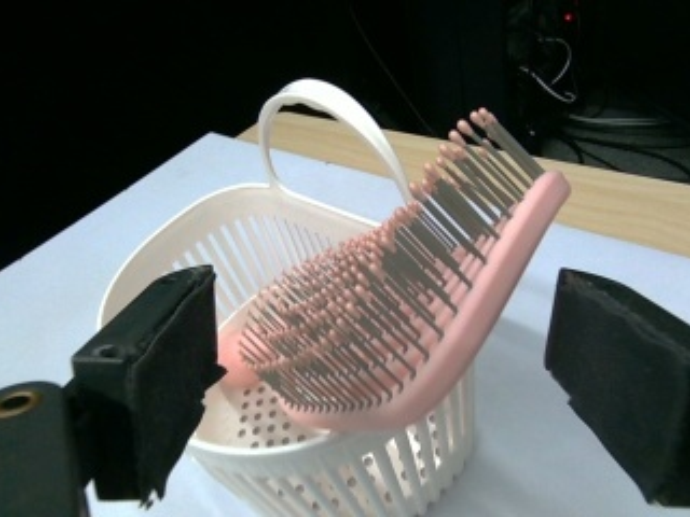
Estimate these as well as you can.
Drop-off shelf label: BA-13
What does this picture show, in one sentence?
A pink hairbrush leans in a white slatted basket on a light-coloured table, framed by two black gripper fingers.

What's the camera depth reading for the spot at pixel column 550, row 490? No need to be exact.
around 0.20 m

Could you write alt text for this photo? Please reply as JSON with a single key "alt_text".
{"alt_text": "A pink hairbrush with dark bristles resting in a white plastic basket on a pale tabletop, with black gripper fingers on either side."}

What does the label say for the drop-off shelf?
The drop-off shelf is labelled BA-13.

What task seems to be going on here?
The gripper seems to be either placing a hairbrush into a basket or getting ready to take it out.

